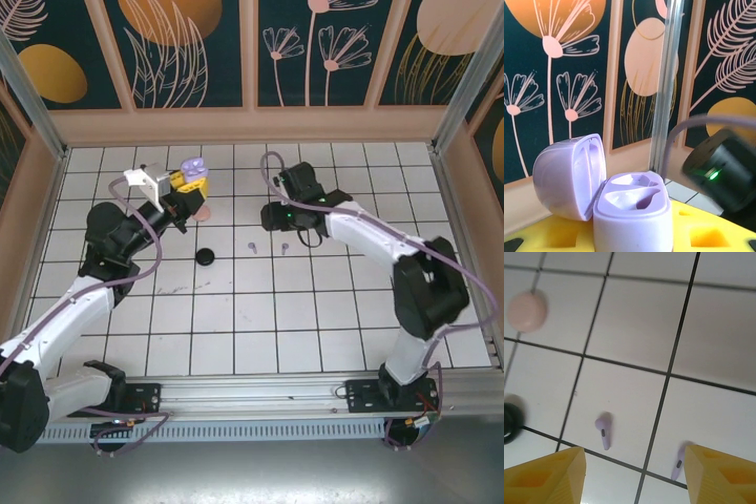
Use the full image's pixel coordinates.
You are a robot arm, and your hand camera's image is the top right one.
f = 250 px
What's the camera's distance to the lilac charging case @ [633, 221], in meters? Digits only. 0.055
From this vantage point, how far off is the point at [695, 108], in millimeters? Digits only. 844
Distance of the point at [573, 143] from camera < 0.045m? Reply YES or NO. NO.
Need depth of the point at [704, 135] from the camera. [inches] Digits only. 32.9
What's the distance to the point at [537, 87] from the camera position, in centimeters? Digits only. 54.0
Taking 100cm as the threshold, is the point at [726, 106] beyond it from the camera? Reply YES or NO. NO.
